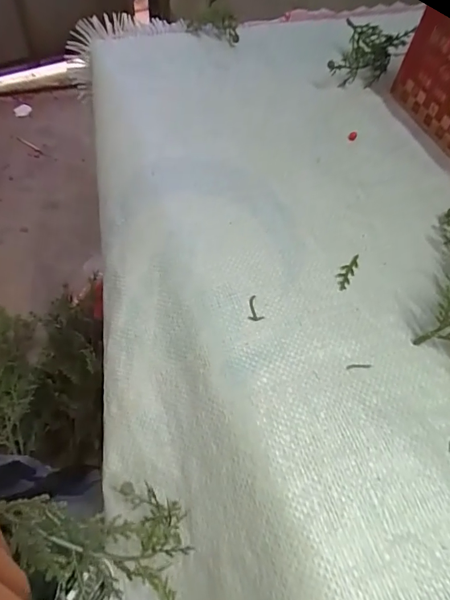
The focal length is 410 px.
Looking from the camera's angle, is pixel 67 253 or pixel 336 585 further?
pixel 67 253

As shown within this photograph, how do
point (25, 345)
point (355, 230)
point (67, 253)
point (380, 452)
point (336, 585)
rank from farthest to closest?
point (67, 253) → point (25, 345) → point (355, 230) → point (380, 452) → point (336, 585)

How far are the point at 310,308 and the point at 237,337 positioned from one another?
2.03 inches

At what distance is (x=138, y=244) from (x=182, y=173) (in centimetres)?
6.5

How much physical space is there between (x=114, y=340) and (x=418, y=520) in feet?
0.69

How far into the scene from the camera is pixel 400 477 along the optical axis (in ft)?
0.69

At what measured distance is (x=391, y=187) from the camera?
1.116 feet

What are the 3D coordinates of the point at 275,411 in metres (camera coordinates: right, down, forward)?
(0.028, 0.062, 0.228)

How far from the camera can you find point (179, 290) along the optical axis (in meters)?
0.28

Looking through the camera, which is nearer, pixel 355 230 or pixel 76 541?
pixel 76 541

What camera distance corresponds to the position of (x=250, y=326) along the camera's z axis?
0.26 meters

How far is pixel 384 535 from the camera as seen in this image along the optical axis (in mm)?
200

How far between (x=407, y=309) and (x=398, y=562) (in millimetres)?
146

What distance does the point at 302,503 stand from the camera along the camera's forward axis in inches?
8.13

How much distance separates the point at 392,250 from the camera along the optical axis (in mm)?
299

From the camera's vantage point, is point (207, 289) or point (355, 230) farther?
point (355, 230)

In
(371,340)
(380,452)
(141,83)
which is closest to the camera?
(380,452)

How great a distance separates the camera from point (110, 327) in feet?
0.98

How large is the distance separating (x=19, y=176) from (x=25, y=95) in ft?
1.30

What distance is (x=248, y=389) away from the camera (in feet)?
0.78

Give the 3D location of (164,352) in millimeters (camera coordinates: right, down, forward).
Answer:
(-40, 34, 270)

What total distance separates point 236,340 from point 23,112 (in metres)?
1.65

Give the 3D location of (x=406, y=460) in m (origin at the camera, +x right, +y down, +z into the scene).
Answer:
(0.096, 0.085, 0.216)
